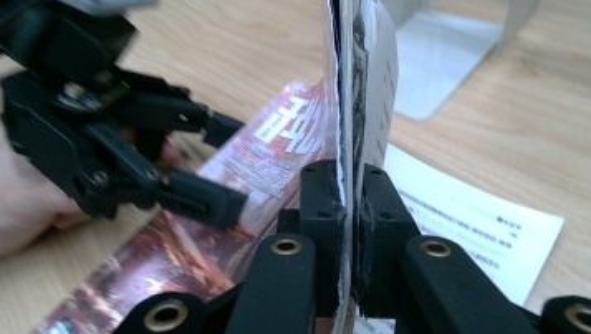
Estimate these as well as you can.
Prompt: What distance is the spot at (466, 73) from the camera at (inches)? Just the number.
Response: 10.7

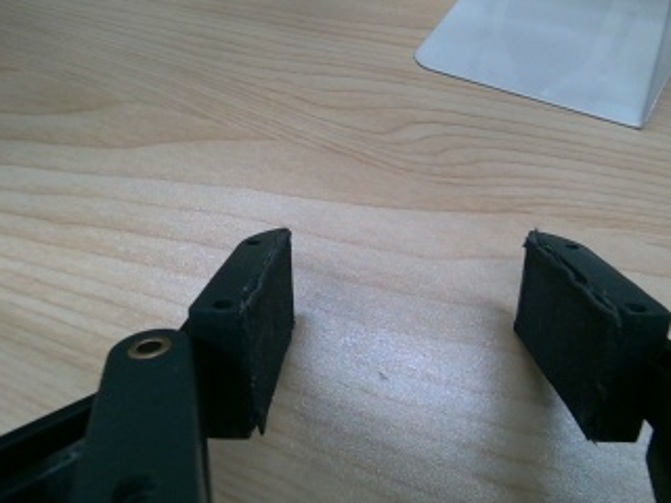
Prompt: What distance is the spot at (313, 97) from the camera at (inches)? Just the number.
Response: 6.2

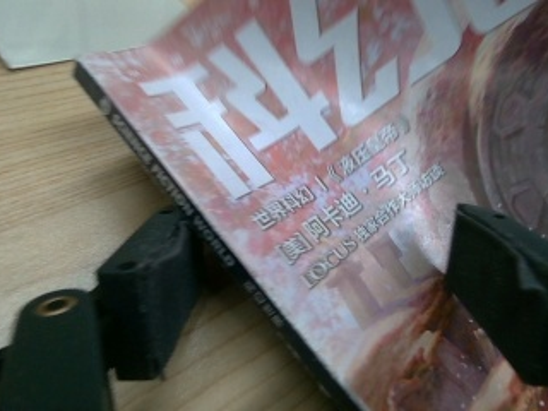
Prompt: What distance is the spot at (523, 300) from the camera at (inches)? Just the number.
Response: 2.6

